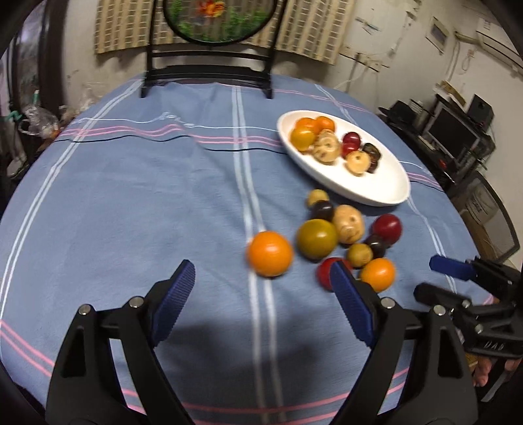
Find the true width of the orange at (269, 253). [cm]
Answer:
3.7
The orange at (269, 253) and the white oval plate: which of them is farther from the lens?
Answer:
white oval plate
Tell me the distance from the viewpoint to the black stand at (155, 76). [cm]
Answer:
41.0
